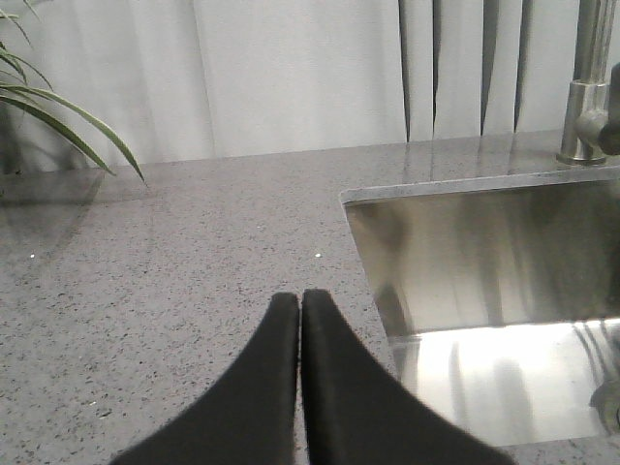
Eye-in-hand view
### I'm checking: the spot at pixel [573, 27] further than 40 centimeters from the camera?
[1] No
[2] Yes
[2] Yes

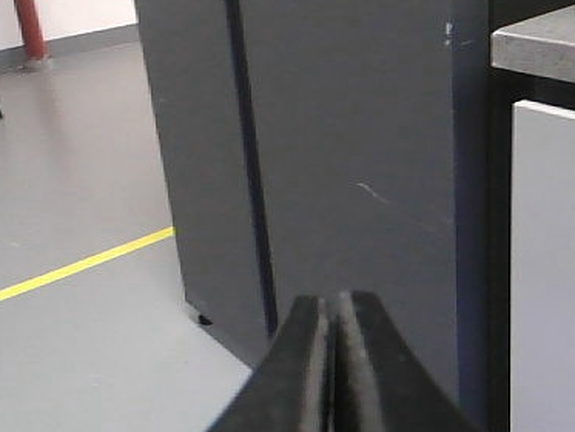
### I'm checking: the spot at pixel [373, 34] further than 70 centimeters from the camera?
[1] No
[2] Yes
[2] Yes

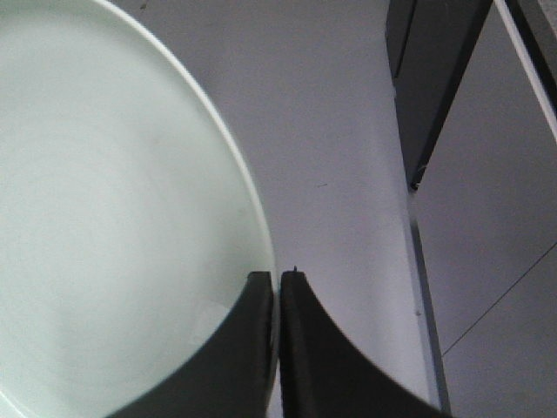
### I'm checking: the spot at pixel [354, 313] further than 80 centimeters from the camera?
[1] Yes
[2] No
[1] Yes

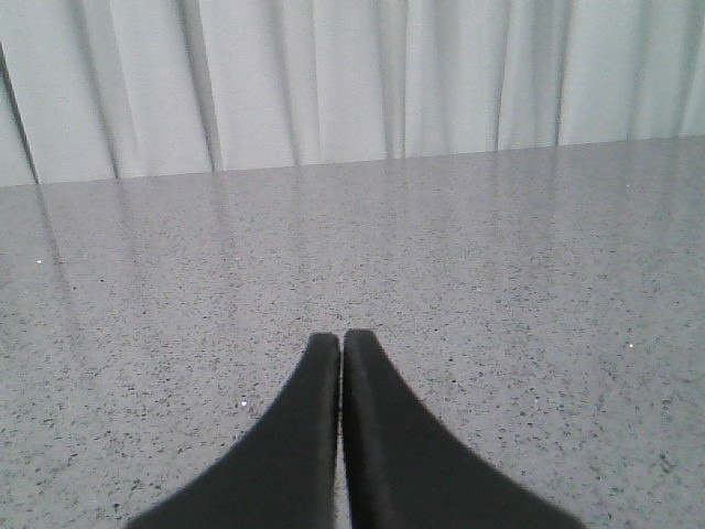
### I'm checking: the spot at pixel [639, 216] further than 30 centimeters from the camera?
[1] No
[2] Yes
[2] Yes

